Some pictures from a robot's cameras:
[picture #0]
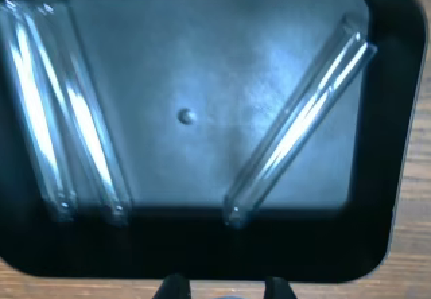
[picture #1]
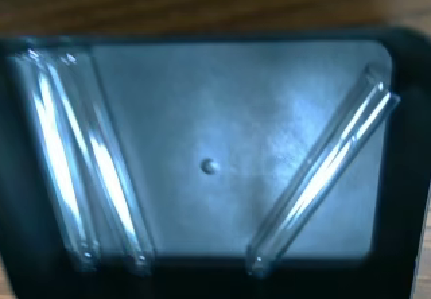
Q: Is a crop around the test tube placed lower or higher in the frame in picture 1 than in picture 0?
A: lower
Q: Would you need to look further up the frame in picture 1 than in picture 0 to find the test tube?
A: no
